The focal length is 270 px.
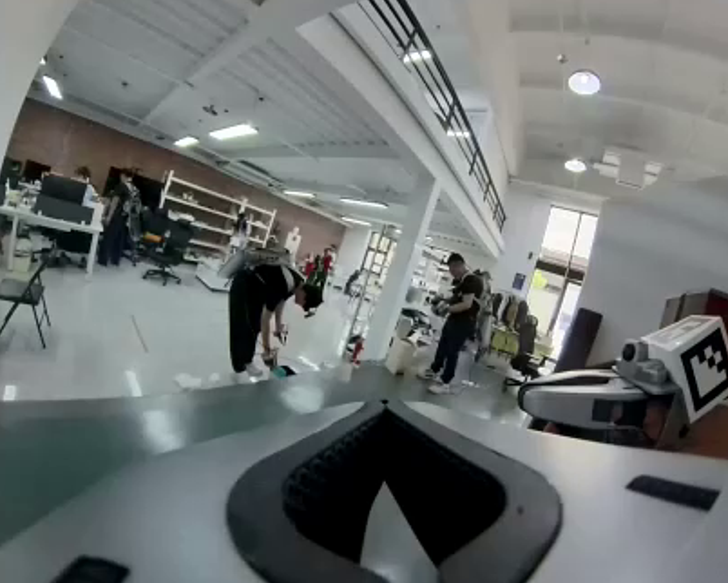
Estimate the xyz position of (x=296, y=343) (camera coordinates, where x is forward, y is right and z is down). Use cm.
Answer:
(388.4, -97.4, 74.7)

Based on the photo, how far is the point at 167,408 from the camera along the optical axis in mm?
1379

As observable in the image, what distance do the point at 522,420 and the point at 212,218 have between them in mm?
6964

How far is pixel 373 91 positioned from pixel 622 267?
222.9 centimetres

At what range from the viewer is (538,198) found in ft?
21.171

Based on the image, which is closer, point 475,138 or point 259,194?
point 475,138

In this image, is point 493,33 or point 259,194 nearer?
point 493,33

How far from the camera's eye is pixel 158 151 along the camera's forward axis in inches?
185.37

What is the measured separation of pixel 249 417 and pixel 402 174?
3954 millimetres

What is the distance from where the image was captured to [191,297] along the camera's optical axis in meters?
4.191

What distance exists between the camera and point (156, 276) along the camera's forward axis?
177.75 inches

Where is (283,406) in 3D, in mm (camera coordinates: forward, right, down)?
(1875, -576, 825)

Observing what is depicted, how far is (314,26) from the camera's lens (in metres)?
1.288

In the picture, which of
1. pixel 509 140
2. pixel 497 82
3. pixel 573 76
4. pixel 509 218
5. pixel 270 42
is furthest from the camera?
pixel 509 218

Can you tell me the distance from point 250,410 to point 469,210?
423.3cm

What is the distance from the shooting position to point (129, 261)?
181.62 inches

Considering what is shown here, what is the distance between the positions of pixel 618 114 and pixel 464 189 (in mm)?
4131

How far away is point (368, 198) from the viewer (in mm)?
5143

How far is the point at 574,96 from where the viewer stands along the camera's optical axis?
379.3 centimetres

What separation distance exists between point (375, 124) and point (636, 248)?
2.296m

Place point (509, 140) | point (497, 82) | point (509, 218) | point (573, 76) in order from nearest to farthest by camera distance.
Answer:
1. point (573, 76)
2. point (497, 82)
3. point (509, 140)
4. point (509, 218)

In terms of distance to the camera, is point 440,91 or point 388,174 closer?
point 440,91

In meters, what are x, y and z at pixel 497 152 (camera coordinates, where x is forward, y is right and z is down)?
(5.418, 3.073, -3.187)
